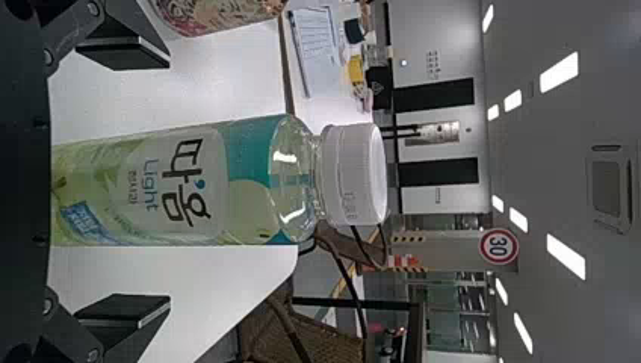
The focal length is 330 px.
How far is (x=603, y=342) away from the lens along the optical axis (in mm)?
3600

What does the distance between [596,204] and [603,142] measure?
0.653m

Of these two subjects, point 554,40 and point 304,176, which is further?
point 554,40

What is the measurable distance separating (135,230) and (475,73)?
9537 mm

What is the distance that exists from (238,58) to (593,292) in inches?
189.09

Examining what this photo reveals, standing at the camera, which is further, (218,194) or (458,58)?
(458,58)

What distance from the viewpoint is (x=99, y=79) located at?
0.219 meters

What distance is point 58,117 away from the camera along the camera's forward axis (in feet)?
0.631

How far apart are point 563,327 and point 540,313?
3.228 feet

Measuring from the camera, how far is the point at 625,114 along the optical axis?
2.948 metres

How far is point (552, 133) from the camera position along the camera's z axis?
4.547 metres

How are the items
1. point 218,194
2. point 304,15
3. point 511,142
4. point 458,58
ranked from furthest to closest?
point 458,58, point 511,142, point 304,15, point 218,194

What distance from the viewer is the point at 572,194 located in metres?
4.052

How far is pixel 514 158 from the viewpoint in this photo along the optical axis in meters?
6.546

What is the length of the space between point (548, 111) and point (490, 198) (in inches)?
185.88

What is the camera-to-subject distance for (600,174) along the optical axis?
3.322m

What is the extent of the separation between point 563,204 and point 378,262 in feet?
12.690

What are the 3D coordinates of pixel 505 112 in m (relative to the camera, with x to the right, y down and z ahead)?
(3.837, -1.436, 6.927)

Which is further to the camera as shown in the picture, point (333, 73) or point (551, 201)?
point (551, 201)

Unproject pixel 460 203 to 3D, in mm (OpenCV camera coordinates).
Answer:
(3776, 648, 9137)

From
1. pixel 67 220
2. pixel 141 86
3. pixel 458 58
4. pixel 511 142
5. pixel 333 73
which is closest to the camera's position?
pixel 67 220

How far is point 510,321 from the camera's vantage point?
7591 mm

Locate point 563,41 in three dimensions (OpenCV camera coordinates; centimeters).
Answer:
(301.1, -175.5, 411.1)
